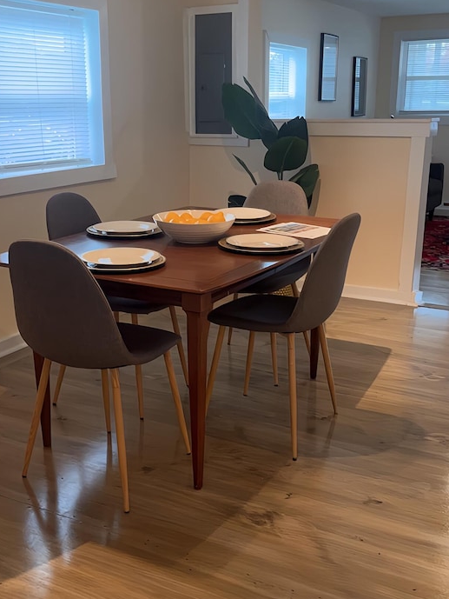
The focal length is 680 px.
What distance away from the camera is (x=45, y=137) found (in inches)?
151

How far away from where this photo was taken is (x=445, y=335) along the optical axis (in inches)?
153

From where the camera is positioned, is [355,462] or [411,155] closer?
[355,462]

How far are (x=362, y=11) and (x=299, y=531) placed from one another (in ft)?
23.1

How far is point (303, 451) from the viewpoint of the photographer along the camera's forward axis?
2605 millimetres

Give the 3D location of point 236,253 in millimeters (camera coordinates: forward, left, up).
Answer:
(2496, -44, 168)

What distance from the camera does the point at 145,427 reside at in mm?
2796

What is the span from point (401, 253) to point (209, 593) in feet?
10.0

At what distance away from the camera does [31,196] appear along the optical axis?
12.1ft

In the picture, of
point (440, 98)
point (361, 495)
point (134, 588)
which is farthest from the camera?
point (440, 98)

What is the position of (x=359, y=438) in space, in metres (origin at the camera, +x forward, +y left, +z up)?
(2.71, -0.53, -0.55)

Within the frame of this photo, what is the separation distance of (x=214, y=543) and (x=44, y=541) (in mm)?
513

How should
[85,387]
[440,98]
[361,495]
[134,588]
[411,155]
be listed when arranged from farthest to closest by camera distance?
[440,98] → [411,155] → [85,387] → [361,495] → [134,588]

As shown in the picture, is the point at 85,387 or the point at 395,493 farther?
the point at 85,387

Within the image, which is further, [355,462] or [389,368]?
[389,368]

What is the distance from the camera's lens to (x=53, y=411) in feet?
9.62

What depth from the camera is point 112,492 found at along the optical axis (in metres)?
2.33

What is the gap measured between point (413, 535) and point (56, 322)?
1280 mm

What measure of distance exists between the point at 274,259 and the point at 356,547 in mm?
976

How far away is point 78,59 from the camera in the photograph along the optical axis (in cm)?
397

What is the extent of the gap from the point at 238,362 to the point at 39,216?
4.48ft

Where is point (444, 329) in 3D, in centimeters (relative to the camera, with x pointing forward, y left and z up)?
(397, -127, -17)

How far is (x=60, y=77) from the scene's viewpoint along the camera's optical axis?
12.7 feet
